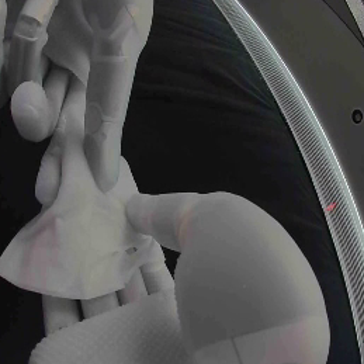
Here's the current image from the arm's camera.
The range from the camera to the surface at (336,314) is 0.714 m.
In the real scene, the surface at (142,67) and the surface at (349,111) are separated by 1.342 m, point to point.
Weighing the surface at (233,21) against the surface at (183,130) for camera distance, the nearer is the surface at (183,130).
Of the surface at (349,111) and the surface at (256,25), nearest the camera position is the surface at (349,111).
